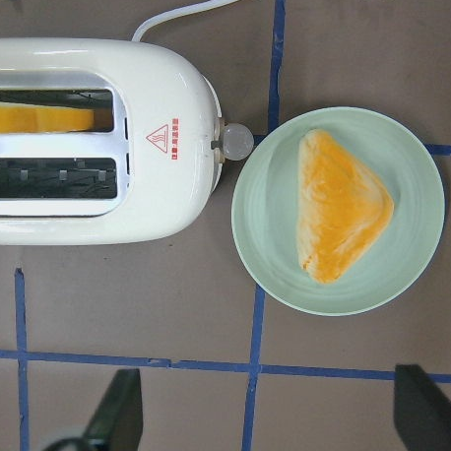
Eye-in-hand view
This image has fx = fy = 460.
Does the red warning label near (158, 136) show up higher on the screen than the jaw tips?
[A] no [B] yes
[B]
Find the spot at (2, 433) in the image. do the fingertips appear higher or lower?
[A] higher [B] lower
[A]
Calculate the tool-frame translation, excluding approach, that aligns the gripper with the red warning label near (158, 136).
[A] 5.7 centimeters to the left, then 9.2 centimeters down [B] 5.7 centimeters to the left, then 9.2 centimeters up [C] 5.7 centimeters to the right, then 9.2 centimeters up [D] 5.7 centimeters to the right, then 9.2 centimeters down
[B]
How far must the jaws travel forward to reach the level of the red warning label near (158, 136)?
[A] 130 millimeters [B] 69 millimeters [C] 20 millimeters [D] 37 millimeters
[A]
